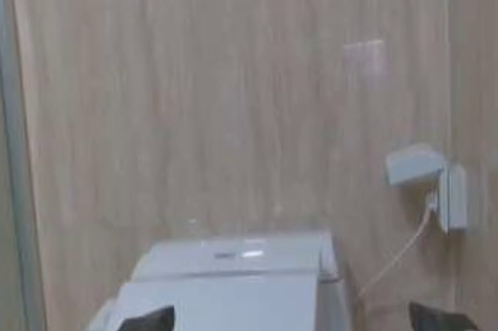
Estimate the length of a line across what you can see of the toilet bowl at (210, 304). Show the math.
Actual span ≈ 46.6 cm
Edges: (113, 307), (349, 301)
Span in pixels = sqrt((349 - 113)^2 + (307 - 301)^2) = 236 px
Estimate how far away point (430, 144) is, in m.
1.150
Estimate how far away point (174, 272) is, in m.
0.945
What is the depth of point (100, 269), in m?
1.272
